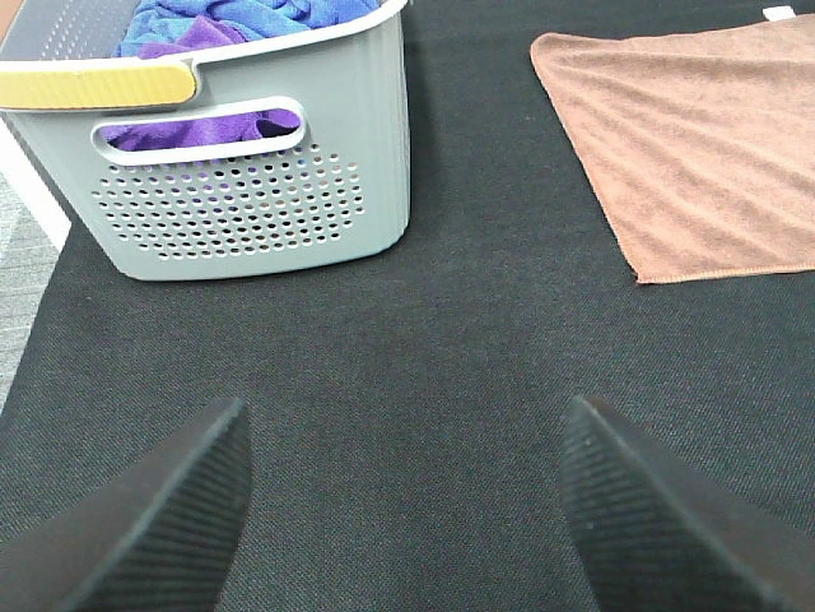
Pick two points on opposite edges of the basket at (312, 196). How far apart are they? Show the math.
Actual span ~ 23.4 cm
Opposite edges: (24, 140), (408, 140)
Span in the image = 408 - 24 = 384 px
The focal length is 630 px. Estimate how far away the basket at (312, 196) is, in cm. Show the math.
Distance from the camera = focal length * actual span / span in the image = 630 * 23.4 / 384 = 38.4 cm
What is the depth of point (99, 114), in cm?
36.0
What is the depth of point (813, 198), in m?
0.49
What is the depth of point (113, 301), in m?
0.47
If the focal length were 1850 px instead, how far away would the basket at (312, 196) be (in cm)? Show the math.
Distance from the camera = focal length * actual span / span in the image = 1850 * 23.4 / 384 = 112.7 cm
